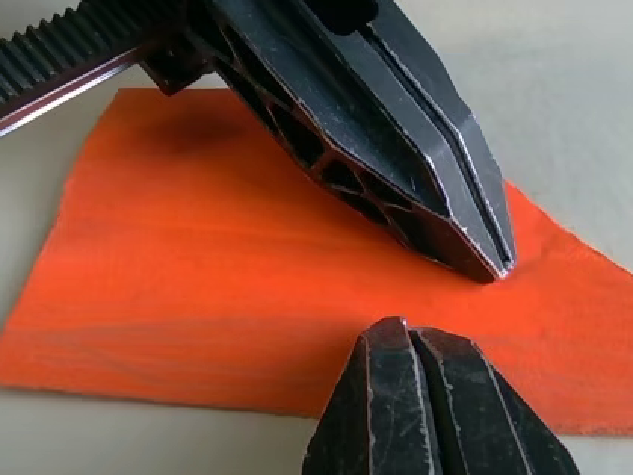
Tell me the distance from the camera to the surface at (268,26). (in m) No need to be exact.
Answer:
0.11 m
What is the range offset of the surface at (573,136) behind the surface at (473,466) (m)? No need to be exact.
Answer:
0.09 m
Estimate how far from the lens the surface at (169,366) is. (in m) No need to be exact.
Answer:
0.10 m
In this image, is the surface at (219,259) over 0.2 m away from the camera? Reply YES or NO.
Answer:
NO
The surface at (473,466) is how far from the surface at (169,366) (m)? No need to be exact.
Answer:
0.06 m
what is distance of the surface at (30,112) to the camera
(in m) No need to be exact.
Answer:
0.12 m
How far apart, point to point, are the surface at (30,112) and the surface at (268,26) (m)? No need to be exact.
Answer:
0.05 m
